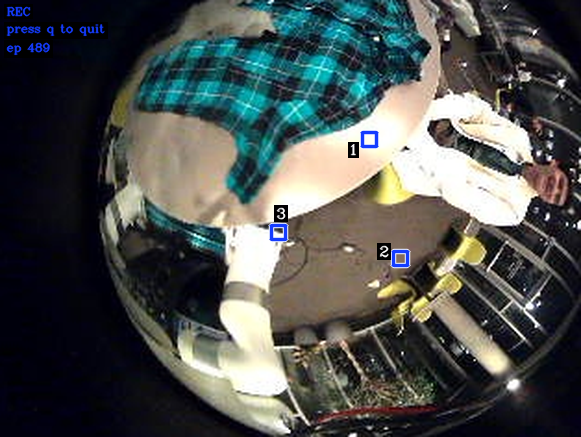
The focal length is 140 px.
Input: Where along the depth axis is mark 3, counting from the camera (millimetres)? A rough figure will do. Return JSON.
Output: {"value_mm": 361}
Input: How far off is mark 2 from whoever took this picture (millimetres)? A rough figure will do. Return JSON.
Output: {"value_mm": 1532}
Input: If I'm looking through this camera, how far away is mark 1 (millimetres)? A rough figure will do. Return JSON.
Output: {"value_mm": 188}
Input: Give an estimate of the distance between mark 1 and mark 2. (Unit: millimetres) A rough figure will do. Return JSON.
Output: {"value_mm": 2051}
